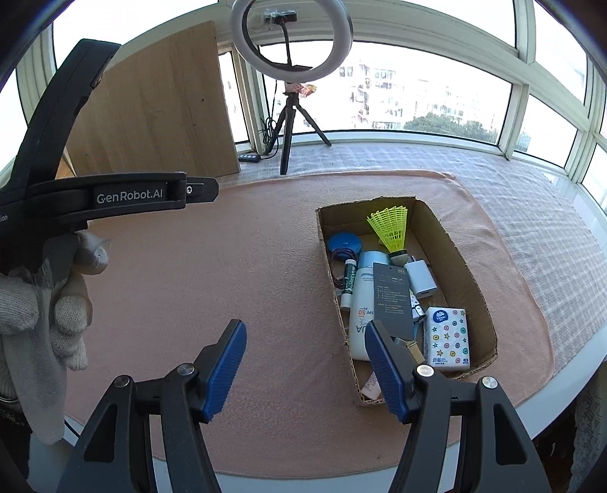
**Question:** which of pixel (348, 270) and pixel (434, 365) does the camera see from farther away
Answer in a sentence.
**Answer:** Comparing pixel (348, 270) with pixel (434, 365), the object at greater depth is pixel (348, 270).

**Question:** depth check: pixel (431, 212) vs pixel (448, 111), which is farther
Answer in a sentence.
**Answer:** In terms of distance to the camera, between pixel (431, 212) and pixel (448, 111) the larger belongs to pixel (448, 111).

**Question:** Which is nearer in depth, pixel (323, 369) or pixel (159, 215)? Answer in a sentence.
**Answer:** Depth-wise, of pixel (323, 369) and pixel (159, 215), the nearer is pixel (323, 369).

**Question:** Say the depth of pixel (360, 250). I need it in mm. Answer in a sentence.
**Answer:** From the viewpoint of this photo, pixel (360, 250) is 330 millimetres away.

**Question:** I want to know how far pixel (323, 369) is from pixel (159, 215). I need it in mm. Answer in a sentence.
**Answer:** The distance from pixel (323, 369) to pixel (159, 215) is 483 millimetres.

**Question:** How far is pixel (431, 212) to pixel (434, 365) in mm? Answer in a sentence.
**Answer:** The real-world distance between pixel (431, 212) and pixel (434, 365) is approximately 210 millimetres.

